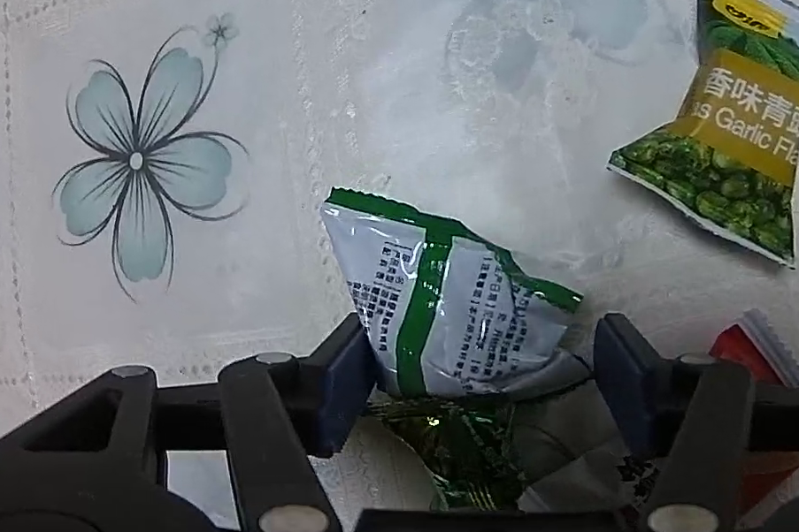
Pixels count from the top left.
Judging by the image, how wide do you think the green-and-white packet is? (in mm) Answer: I'd estimate 51 millimetres.
